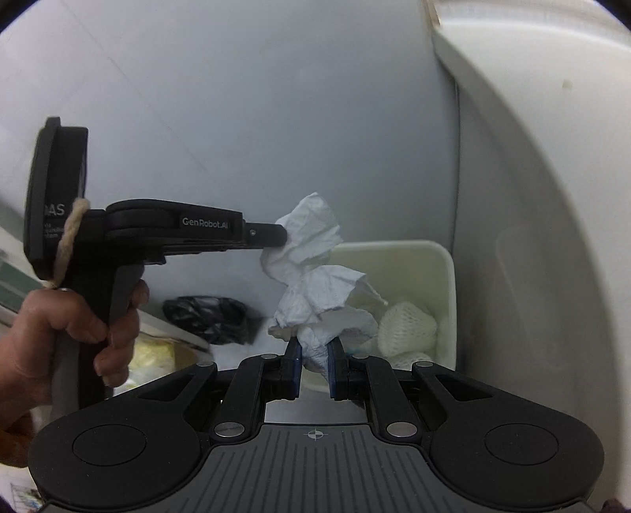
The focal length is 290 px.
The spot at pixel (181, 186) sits 35.8 cm from the camera.
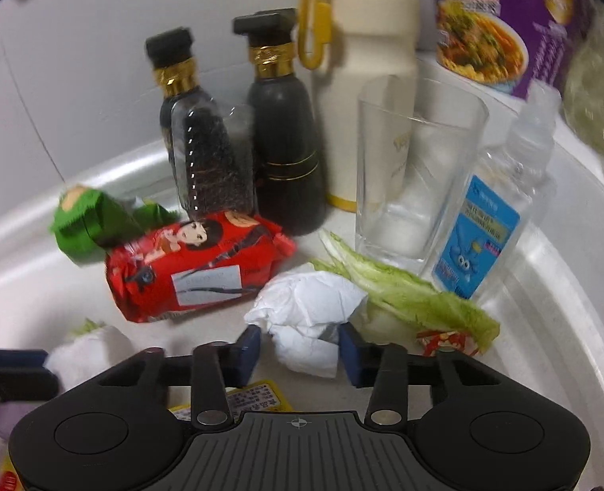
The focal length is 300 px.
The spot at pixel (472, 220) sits 13.2 cm from the camera.
